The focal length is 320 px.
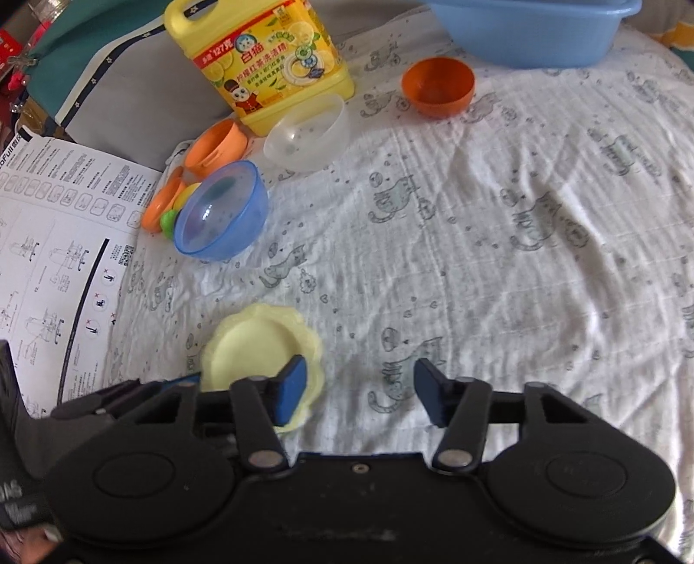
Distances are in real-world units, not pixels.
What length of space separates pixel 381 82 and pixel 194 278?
11.90 inches

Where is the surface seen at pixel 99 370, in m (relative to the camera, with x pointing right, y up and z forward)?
(-0.403, -0.130, 0.366)

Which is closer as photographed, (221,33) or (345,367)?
(345,367)

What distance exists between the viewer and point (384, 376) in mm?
185

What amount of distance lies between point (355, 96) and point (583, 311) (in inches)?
12.76

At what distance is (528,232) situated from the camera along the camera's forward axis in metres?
0.184

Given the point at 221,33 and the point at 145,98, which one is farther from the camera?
the point at 145,98

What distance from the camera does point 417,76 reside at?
24.9 cm

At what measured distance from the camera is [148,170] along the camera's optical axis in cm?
57.4

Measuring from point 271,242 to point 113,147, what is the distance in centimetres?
59.4

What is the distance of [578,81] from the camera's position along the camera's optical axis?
0.211 metres

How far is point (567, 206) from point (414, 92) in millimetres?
169

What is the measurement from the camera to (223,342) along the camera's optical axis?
0.660 ft

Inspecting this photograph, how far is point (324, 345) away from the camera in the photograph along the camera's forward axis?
0.210 metres

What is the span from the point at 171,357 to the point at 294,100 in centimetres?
31.0

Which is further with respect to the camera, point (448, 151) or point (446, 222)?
point (448, 151)

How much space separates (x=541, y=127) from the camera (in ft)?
0.690

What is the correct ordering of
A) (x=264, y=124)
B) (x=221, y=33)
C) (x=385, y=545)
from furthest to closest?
(x=264, y=124), (x=221, y=33), (x=385, y=545)

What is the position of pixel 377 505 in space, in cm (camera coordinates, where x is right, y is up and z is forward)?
(0.3, -3.7, 4.5)

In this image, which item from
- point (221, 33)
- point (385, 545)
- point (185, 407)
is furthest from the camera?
point (221, 33)

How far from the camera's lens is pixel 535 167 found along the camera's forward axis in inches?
7.88

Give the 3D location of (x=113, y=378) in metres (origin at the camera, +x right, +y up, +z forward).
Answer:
(-0.324, -0.121, 0.323)

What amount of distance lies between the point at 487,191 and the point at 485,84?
0.142 m
